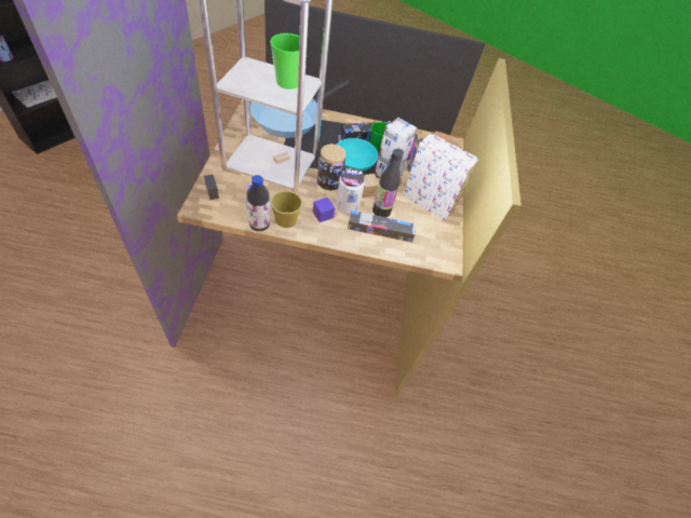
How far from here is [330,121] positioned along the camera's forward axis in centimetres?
158.2

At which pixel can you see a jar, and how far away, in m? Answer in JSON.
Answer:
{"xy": [330, 166], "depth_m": 1.285}

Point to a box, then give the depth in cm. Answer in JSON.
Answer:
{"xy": [438, 176], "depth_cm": 126.1}

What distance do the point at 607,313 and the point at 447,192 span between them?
66.35 inches

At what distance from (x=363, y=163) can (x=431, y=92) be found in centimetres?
60.8

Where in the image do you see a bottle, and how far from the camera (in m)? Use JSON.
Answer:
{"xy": [258, 204], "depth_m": 1.151}

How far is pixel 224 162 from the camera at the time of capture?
1343 millimetres

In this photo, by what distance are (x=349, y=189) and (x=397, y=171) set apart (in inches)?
5.69

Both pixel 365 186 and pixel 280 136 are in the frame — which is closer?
pixel 365 186

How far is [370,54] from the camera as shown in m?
1.745

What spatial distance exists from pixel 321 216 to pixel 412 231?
27.0cm

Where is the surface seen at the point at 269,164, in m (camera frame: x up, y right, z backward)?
(0.302, -0.243, -1.393)

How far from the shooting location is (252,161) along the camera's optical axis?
1.392 m

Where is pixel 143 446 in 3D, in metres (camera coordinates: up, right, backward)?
(-0.744, -0.804, -1.729)

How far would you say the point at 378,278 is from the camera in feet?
7.723

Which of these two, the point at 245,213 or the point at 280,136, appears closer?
the point at 245,213

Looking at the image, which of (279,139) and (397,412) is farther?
(397,412)

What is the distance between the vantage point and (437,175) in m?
1.261

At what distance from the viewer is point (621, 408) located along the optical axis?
2082 mm

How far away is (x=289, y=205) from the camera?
50.16 inches
